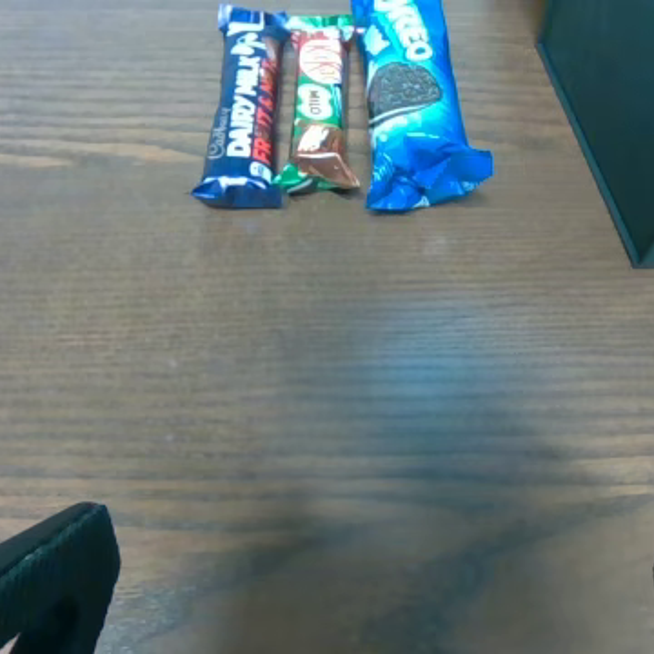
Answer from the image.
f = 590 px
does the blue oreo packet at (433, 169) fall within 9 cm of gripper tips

No.

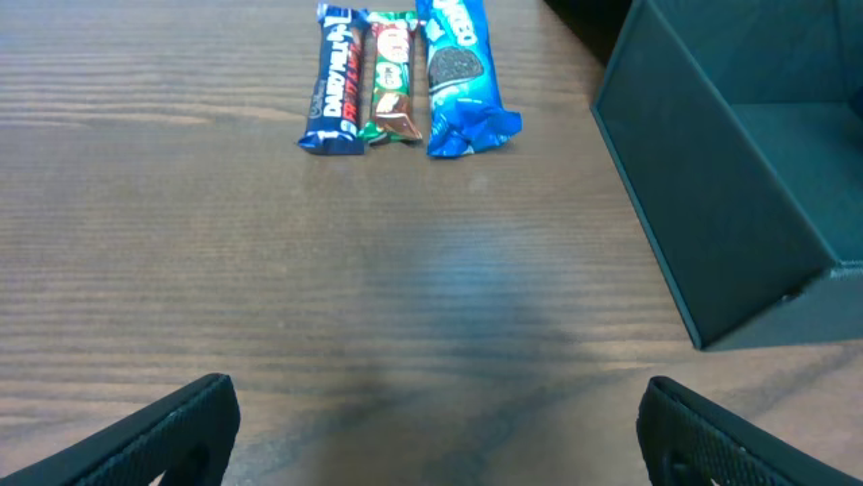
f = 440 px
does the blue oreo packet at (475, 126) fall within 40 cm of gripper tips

Yes.

